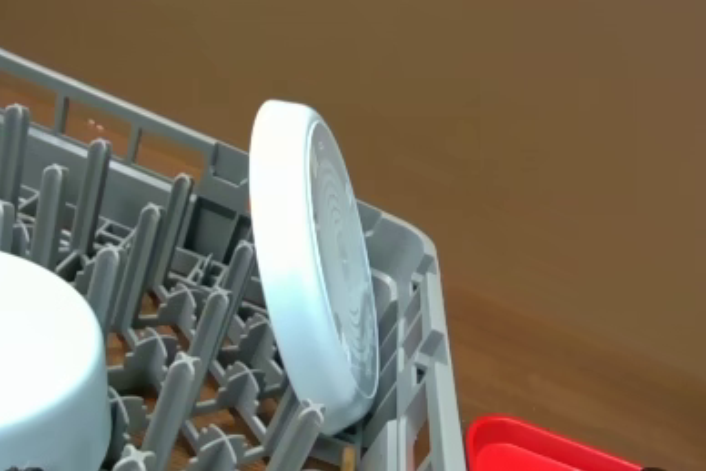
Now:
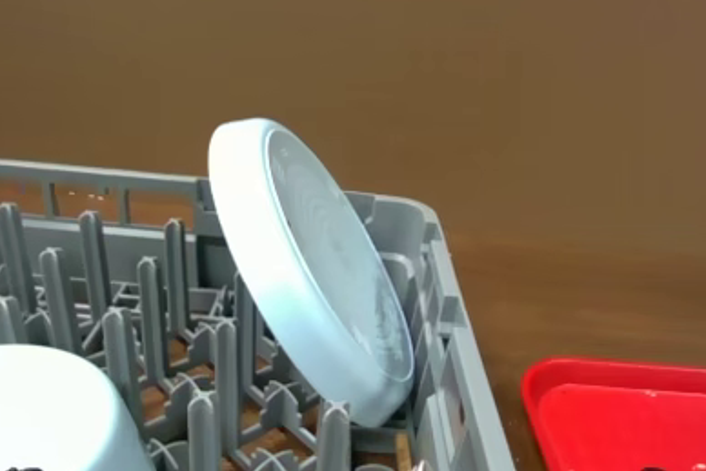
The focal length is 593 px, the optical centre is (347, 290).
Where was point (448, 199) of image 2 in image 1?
[438, 235]
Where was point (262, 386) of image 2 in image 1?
[226, 364]
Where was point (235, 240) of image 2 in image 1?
[258, 219]
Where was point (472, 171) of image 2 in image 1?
[468, 216]
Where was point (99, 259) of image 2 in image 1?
[97, 190]
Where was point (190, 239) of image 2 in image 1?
[192, 198]
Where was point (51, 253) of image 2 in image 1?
[57, 171]
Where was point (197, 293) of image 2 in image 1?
[181, 254]
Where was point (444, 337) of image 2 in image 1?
[420, 368]
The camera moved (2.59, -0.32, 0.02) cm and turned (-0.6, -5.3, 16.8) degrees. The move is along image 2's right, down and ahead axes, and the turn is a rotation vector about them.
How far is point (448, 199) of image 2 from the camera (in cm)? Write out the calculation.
Match in image 1: (438, 235)
Lens distortion: small
Without the rotation = (438, 235) rotated by (0.6, 5.3, -16.8) degrees = (473, 195)
Disparity in x = 473 - 448 = 25 px
Pixels from centre = 473 - 347 = 126 px
Depth = (focal length · move right - pixels from centre · move ahead) / disparity = (593 · 2.59 - 126 · 0.02) / 25 = (1535.87 - 2.52) / 25 = 1533.35 / 25 = 61.3 cm
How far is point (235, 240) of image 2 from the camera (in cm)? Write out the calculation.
Match in image 1: (258, 219)
Lens distortion: small
Without the rotation = (258, 219) rotated by (0.6, 5.3, -16.8) degrees = (295, 234)
Disparity in x = 295 - 235 = 60 px
Pixels from centre = 295 - 347 = -52 px
Depth = (focal length · move right - pixels from centre · move ahead) / disparity = (593 · 2.59 - (-52) · 0.02) / 60 = (1535.87 - (-1.04)) / 60 = 1536.91 / 60 = 25.6 cm
